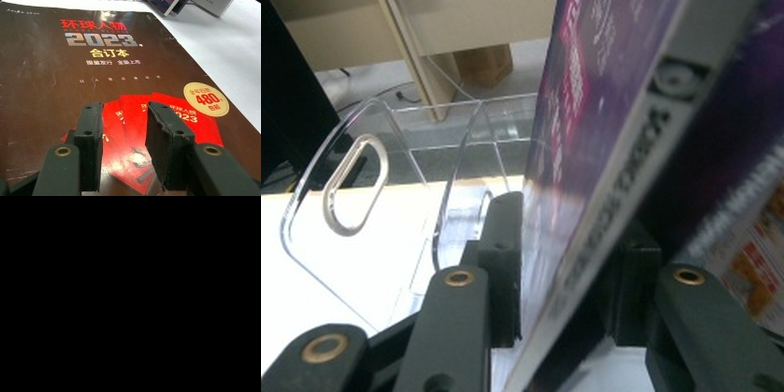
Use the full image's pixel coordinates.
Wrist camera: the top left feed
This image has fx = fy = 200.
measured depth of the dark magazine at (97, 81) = 17 cm
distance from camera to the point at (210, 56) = 28 cm
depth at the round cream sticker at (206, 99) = 20 cm
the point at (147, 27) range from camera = 28 cm
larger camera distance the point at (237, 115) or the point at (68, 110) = the point at (237, 115)
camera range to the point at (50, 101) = 14 cm
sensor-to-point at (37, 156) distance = 11 cm
